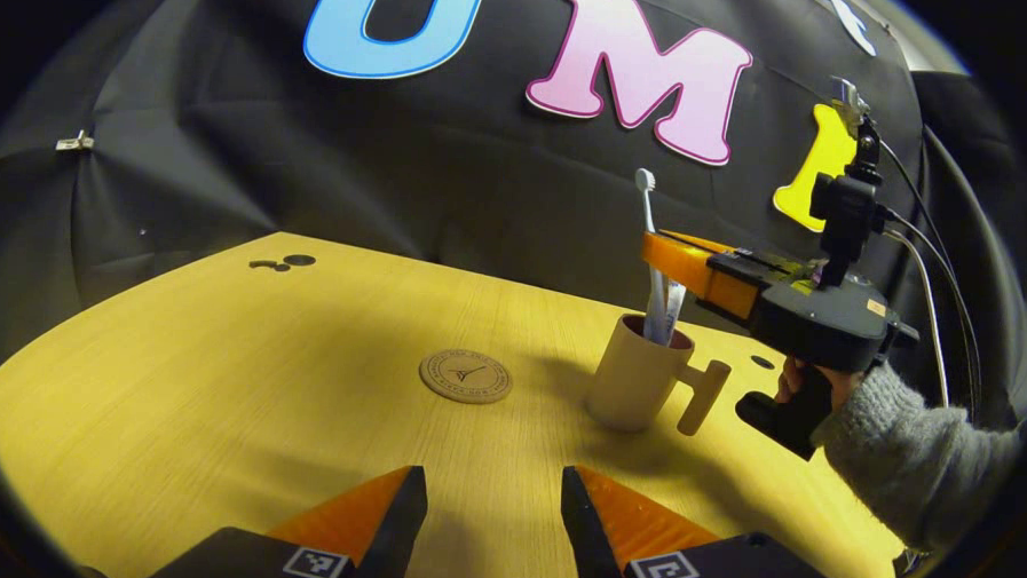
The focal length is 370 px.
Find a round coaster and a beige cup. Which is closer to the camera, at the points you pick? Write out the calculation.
Round coaster: at (464, 375), depth ≈ 36.7 cm
Beige cup: at (631, 388), depth ≈ 32.0 cm
Depths: 32.0 < 36.7
Answer: beige cup
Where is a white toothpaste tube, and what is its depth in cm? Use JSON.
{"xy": [672, 310], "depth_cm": 31.5}
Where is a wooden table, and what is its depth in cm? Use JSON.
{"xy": [229, 394], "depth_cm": 23.4}
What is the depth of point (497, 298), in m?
0.577
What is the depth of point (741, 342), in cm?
67.5
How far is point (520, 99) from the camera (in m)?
0.466
